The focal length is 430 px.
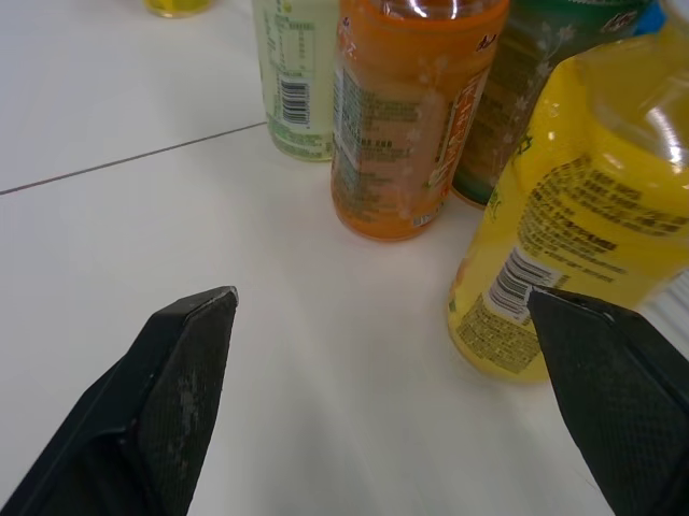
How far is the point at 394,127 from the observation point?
0.534ft

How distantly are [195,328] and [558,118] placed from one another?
106 mm

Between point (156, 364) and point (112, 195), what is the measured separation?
8.11 inches

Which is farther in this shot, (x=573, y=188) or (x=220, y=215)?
(x=220, y=215)

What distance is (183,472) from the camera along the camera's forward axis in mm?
69

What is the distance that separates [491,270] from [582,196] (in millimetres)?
47

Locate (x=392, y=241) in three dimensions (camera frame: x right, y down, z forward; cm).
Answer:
(2.4, -0.9, 21.9)

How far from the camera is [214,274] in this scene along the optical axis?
205mm

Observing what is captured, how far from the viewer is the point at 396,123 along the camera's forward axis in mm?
161

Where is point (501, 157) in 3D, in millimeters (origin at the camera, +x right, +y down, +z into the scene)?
(76, -50, 206)

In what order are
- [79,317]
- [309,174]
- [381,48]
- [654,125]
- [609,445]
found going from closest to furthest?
[609,445] → [654,125] → [381,48] → [79,317] → [309,174]

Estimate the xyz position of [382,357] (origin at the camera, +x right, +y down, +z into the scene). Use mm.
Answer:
(16, 43, 182)

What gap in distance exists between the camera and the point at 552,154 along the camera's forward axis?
4.39 inches

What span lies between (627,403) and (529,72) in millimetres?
145

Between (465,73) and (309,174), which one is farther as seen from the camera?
(309,174)

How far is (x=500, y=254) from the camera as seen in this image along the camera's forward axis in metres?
0.139

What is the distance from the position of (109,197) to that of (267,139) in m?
0.099

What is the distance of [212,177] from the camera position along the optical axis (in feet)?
0.804

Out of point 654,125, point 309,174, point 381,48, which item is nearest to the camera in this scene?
point 654,125

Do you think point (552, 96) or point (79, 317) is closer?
point (552, 96)

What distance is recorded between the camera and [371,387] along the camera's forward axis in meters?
0.174

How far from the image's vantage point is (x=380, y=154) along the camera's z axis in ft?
0.573
